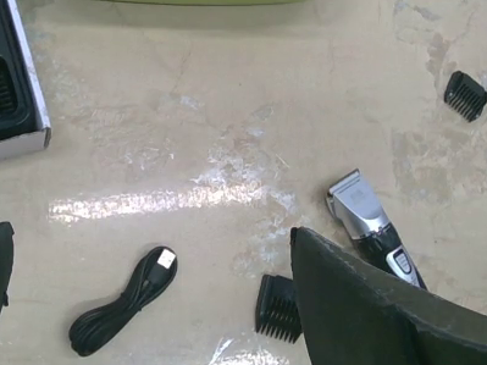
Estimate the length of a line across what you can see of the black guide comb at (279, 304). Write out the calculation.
Real span ≈ 5.7 cm
Endpoints: (278, 339), (281, 275)
Apparent span = √((281 − 278)² + (339 − 275)²) = 64 px
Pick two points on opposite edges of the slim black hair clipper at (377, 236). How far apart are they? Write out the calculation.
Real span ≈ 3.9 cm
Endpoints: (357, 248), (394, 227)
Apparent span = √((394 − 357)² + (248 − 227)²) = 43 px
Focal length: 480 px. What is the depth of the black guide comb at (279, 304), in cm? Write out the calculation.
Distance from the camera = focal length × real span / apparent span = 480 × 5.7 / 64 = 42.8 cm
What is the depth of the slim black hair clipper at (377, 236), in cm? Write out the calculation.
Distance from the camera = focal length × real span / apparent span = 480 × 3.9 / 43 = 43.5 cm
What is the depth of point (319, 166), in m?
0.487
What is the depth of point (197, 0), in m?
0.471
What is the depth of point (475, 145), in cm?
55.5
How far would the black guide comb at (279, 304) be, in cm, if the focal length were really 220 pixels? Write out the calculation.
Distance from the camera = focal length × real span / apparent span = 220 × 5.7 / 64 = 19.6 cm
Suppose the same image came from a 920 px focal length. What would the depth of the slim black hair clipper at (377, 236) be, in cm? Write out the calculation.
Distance from the camera = focal length × real span / apparent span = 920 × 3.9 / 43 = 83.4 cm
